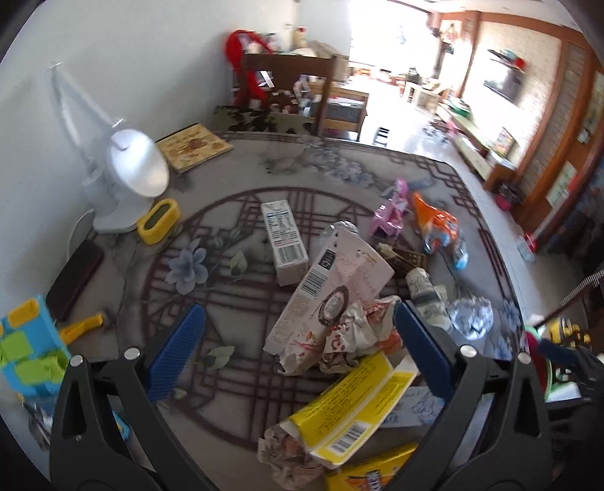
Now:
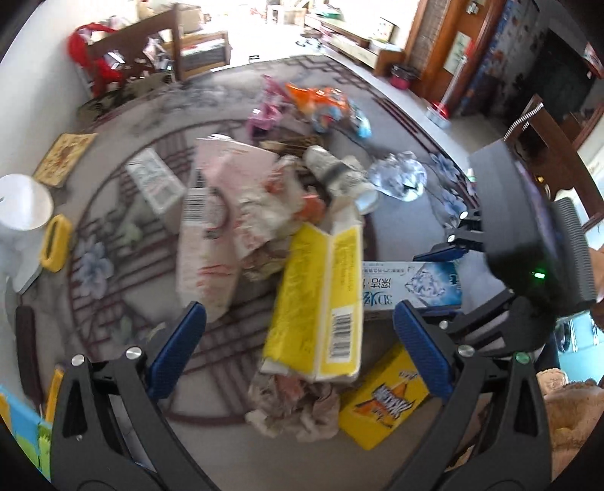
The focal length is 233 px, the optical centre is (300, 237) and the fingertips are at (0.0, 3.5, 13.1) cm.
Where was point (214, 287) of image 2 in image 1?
[307, 359]
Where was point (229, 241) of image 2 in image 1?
[327, 334]
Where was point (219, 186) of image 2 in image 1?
[348, 286]
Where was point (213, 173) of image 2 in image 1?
[347, 270]
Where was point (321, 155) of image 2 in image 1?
[423, 279]
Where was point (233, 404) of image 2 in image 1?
[253, 432]
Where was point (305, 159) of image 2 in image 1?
[408, 278]
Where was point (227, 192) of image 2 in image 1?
[350, 293]
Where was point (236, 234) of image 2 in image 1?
[330, 335]
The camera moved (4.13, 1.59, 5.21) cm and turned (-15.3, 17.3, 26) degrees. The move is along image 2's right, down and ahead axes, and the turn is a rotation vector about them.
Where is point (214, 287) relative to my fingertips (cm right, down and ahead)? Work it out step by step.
Same point in image 1: (307, 359)
Lens distortion: too large to triangulate
Estimated depth ~ 17.3 cm
Right of the camera ~ -6.8 cm
Down from the camera ~ 4.0 cm
Offset = (right, down, depth) - fingertips = (-6.8, 4.0, 17.3) - (0.0, 3.5, 13.1) = (-6.8, 0.5, 4.2) cm
Between the fingers? no
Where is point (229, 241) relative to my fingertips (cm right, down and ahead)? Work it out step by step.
Same point in image 1: (327, 334)
Lens distortion: too large to triangulate
Estimated depth ~ 18.4 cm
Right of the camera ~ -5.8 cm
Down from the camera ~ 0.3 cm
Offset = (right, down, depth) - fingertips = (-5.8, 0.3, 18.4) - (0.0, 3.5, 13.1) = (-5.8, -3.2, 5.3) cm
Between the fingers? no
